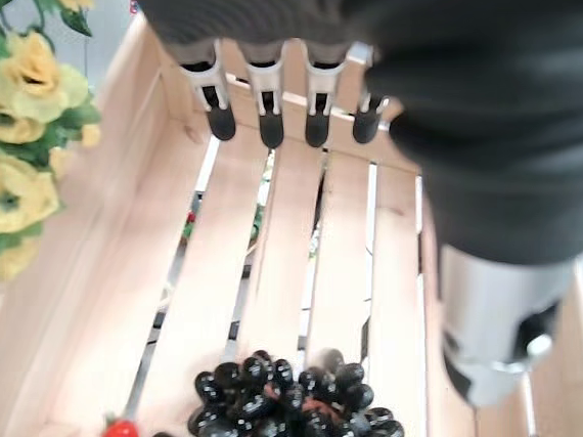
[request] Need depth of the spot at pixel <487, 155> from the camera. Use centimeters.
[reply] 6.8 centimeters, roughly.
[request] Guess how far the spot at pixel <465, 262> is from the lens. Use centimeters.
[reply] Close to 9.2 centimeters.
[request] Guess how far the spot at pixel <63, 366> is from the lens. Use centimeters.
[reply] Depth: 25.0 centimeters.
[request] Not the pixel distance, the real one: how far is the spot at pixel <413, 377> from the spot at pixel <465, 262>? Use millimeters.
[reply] That's roughly 266 millimeters.
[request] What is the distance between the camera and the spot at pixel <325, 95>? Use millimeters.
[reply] 167 millimeters or so.
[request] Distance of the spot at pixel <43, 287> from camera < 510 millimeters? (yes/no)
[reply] yes
